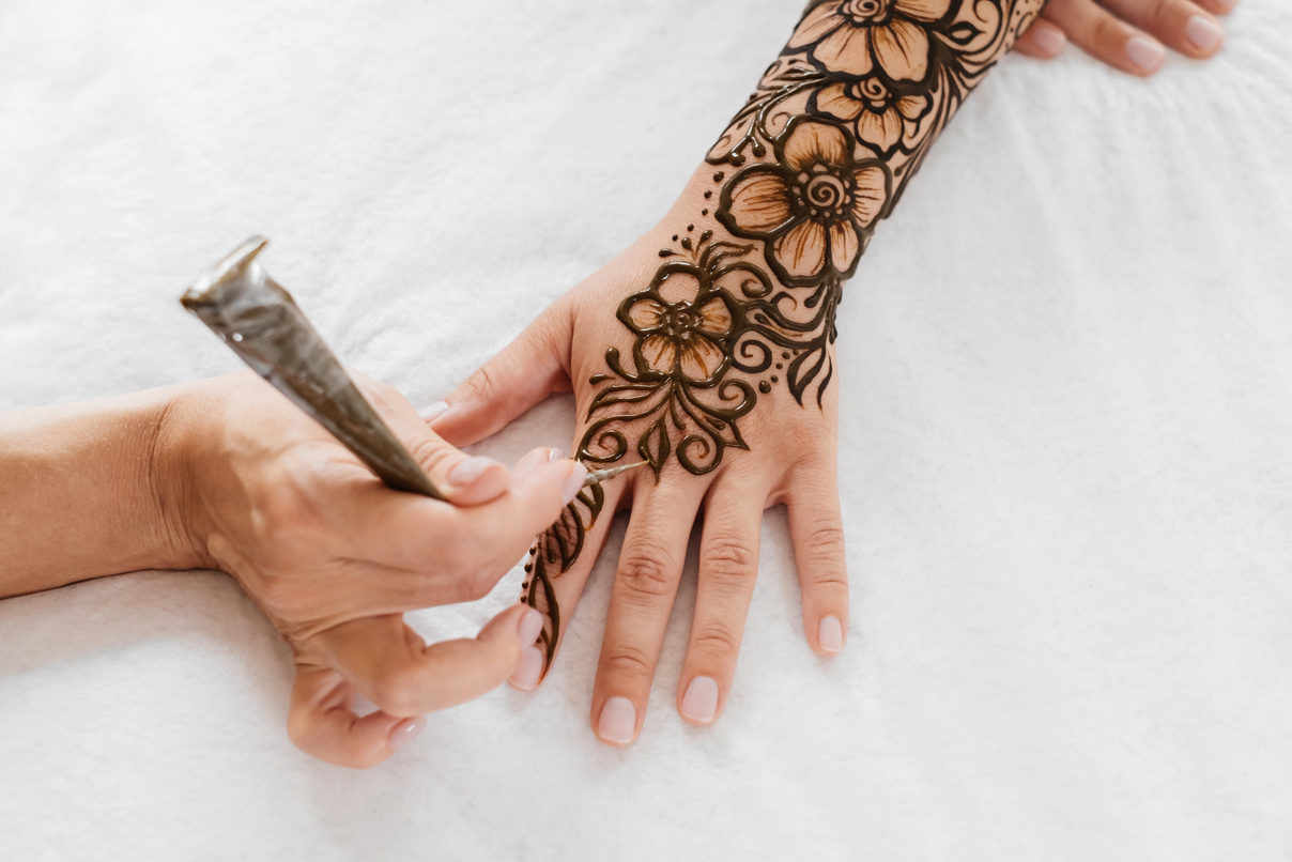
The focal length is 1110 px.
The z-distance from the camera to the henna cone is 332 mm.
